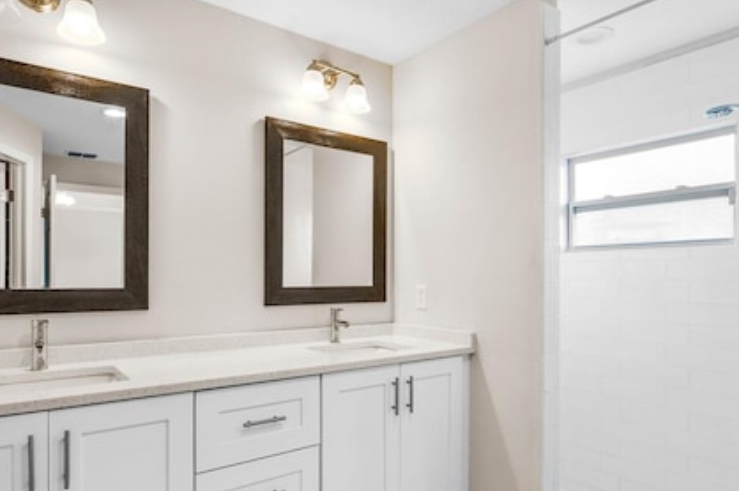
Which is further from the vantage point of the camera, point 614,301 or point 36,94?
point 614,301

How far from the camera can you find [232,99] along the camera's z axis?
2.28 meters

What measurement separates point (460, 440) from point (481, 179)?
124cm

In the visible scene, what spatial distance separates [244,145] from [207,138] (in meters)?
0.18

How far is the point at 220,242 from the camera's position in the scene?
7.18 feet

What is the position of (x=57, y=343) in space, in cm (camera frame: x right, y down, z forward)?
(-116, 37, 175)

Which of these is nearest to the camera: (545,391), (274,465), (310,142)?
(274,465)

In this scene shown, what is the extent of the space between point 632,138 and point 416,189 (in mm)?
1220

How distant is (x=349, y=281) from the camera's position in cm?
263

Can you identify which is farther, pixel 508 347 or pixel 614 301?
pixel 614 301

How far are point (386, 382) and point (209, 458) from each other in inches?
30.2

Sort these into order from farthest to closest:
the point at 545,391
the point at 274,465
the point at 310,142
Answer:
the point at 310,142, the point at 545,391, the point at 274,465

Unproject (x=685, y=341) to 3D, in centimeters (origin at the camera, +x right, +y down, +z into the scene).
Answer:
(158, 50, 253)

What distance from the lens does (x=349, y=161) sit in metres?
2.69

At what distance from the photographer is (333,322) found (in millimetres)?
2465

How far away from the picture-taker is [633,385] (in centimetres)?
271

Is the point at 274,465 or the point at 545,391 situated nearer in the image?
the point at 274,465

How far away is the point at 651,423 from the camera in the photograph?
103 inches

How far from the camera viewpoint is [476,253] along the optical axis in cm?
238

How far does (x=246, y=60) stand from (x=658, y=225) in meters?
2.31

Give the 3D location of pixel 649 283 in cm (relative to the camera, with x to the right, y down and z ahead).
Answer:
(148, 21, 270)

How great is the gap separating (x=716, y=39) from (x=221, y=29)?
234cm

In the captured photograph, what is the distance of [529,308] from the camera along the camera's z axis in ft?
7.02
